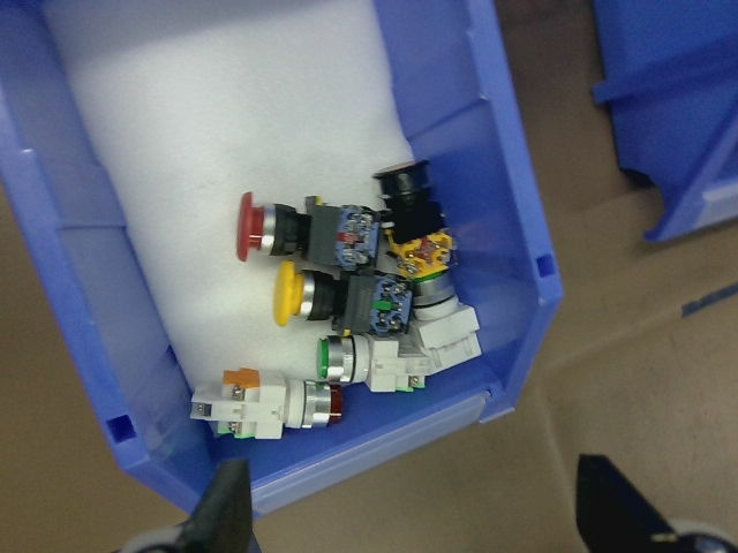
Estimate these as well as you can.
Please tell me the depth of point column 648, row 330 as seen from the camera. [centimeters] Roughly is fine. Estimated at 42cm.
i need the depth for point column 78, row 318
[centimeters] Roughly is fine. It's 20cm away.
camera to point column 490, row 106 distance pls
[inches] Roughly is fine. 9in from the camera.
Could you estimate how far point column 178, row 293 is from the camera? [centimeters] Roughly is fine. Somewhere near 31cm.
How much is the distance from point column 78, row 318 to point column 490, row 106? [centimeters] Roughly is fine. Roughly 19cm in a straight line.
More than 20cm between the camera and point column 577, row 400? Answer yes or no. yes
